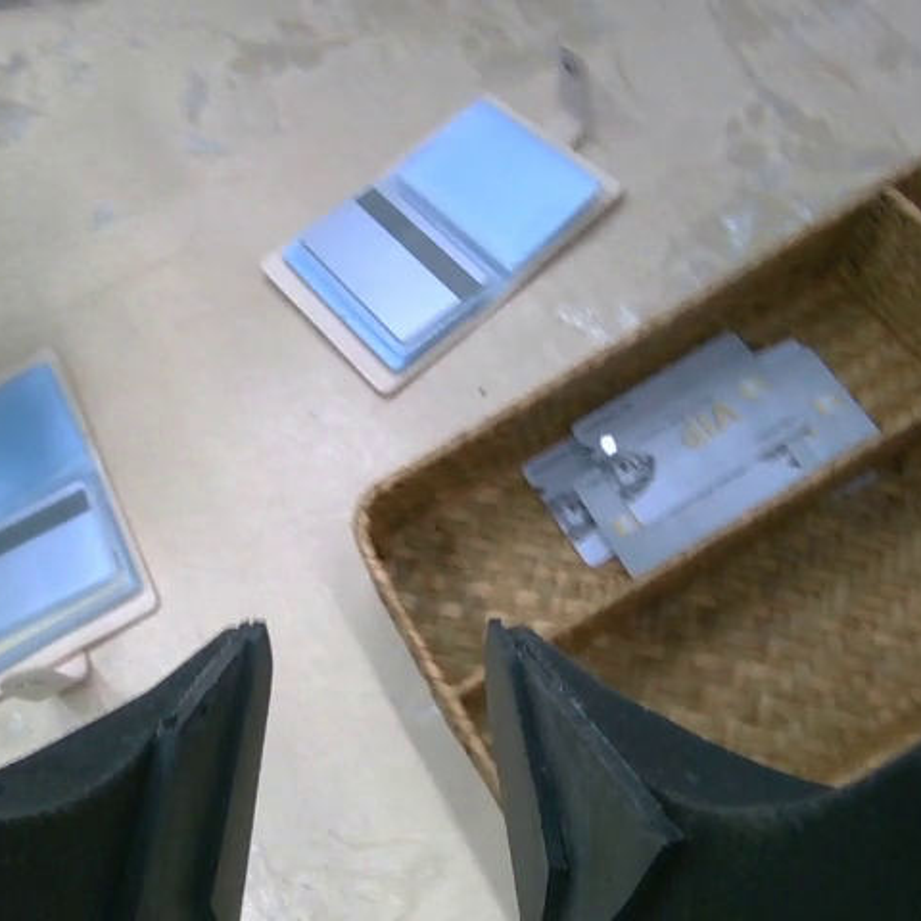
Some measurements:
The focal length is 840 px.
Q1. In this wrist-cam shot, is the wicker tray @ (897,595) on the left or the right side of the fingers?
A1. right

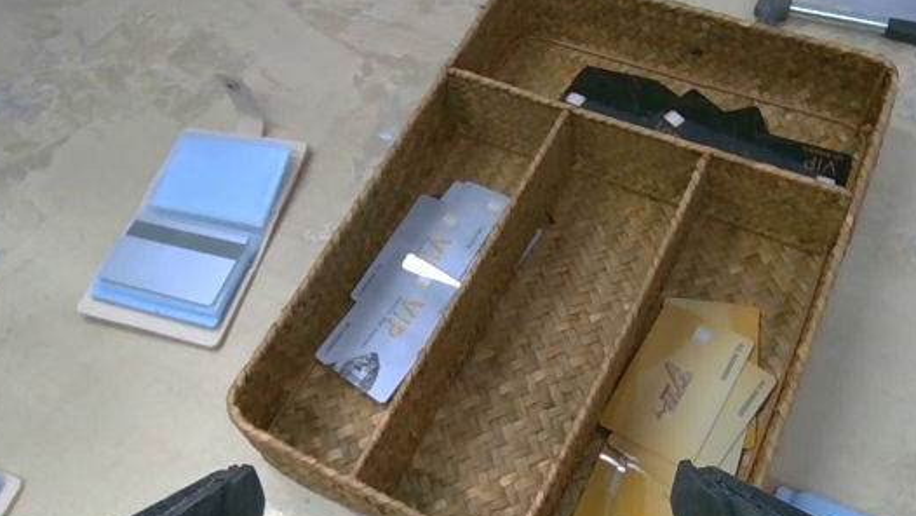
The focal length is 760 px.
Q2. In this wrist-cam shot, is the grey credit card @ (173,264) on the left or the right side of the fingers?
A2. left

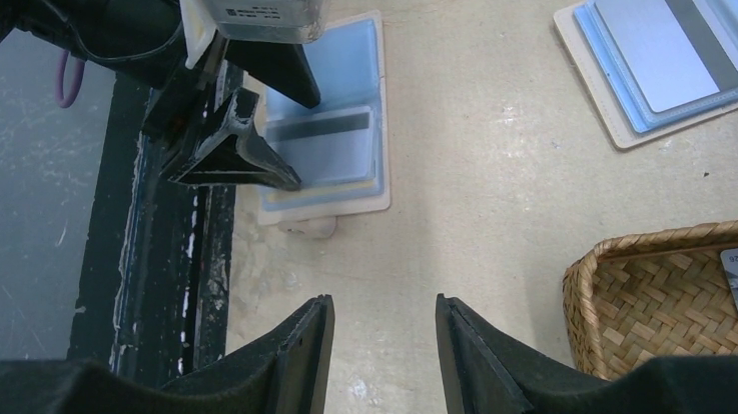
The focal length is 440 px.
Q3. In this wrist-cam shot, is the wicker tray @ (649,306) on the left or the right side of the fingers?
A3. right

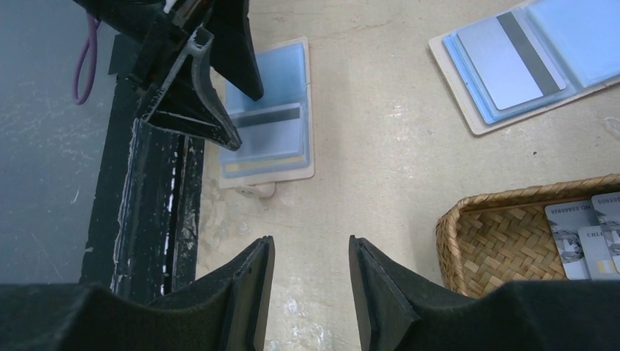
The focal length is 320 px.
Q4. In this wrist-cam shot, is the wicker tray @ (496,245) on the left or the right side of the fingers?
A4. right

